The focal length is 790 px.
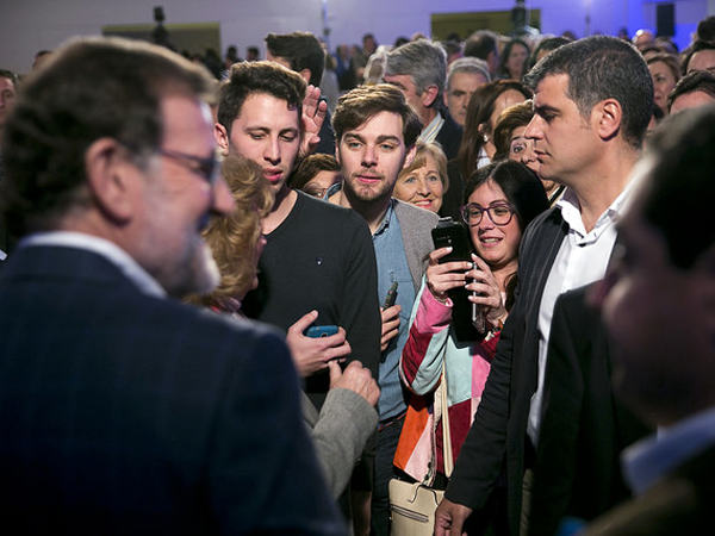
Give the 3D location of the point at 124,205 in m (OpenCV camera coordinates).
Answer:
(-0.31, -0.08, 1.07)

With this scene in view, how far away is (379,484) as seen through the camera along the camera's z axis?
9.64 feet

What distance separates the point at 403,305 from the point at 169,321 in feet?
6.63

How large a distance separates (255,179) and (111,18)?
20.6 m

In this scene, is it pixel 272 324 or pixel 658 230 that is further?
pixel 272 324

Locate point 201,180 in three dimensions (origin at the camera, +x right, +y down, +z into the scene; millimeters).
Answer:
(-225, -127, 1150)

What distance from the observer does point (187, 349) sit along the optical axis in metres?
1.00

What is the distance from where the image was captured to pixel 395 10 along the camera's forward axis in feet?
68.3

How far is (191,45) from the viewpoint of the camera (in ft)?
67.8

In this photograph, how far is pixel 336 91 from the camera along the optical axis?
8430mm

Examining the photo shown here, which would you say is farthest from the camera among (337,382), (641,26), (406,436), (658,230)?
(641,26)

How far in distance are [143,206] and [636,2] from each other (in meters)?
22.1

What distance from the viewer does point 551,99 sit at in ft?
7.96

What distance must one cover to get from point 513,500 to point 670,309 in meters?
1.57

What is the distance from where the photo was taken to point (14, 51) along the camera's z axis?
20359 millimetres

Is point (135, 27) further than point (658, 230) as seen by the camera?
Yes

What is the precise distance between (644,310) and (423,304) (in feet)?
6.09

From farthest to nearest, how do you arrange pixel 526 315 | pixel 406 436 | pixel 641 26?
pixel 641 26, pixel 406 436, pixel 526 315

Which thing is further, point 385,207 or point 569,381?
point 385,207

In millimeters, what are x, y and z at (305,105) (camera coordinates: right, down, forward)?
(-265, -831, 4059)

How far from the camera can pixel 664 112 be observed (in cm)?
523

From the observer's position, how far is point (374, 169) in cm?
315

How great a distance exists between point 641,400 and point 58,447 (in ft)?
2.32
